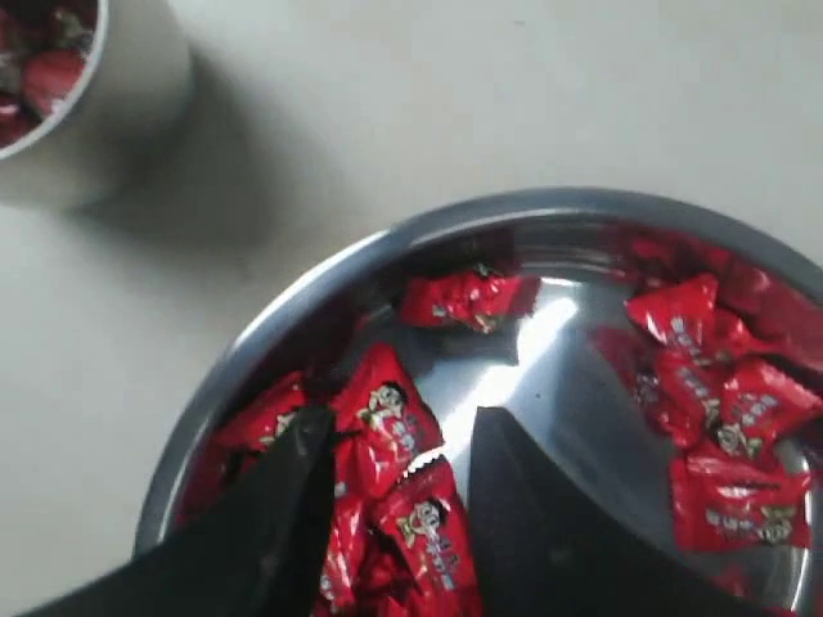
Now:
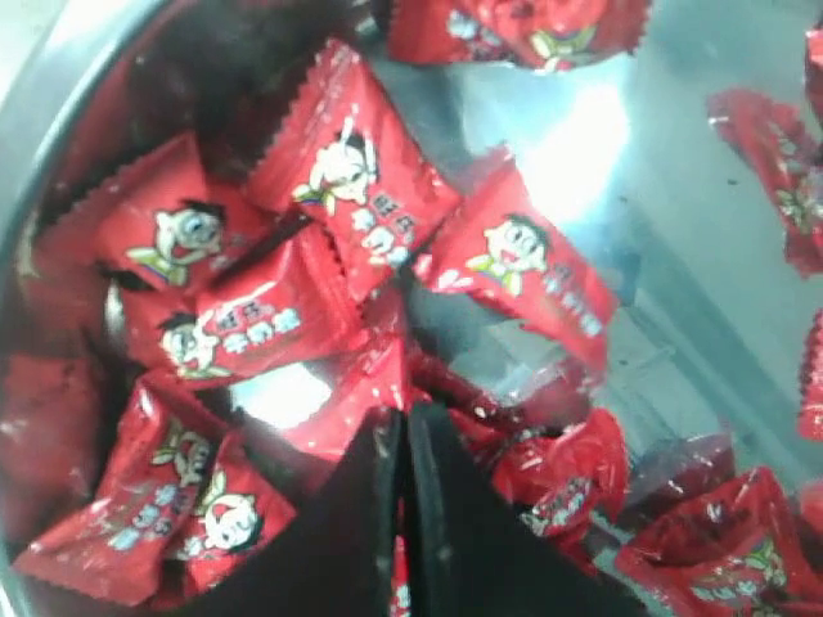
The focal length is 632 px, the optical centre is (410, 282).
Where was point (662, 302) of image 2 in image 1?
[574, 462]
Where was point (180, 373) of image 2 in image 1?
hidden
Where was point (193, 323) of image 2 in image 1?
hidden
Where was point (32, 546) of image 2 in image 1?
out of view
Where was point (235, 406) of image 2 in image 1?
hidden
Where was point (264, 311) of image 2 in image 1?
hidden
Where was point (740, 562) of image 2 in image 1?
out of view
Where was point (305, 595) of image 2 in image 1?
on the gripper
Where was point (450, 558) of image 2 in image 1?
on the gripper
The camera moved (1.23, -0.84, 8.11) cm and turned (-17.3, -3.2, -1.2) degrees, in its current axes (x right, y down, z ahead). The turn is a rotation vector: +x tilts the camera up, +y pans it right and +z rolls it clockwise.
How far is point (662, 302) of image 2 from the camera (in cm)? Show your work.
Match in image 1: (574, 462)
Lens distortion: small
Without the rotation = (574, 462) rotated by (17.3, 3.2, 1.2) degrees = (603, 271)
Parallax in x = 603 - 662 = -59 px
Pixels from centre = 603 - 410 = 193 px
Depth = (focal length * move right - pixels from centre * move ahead) / parallax = (632 * 1.23 - 193 * 8.11) / (-59) = (777.36 - 1565.23) / (-59) = -787.87 / (-59) = 13.4 cm
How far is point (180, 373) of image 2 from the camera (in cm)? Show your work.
Match in image 1: hidden, so can't triangulate
Estimated depth ~ 11.9 cm
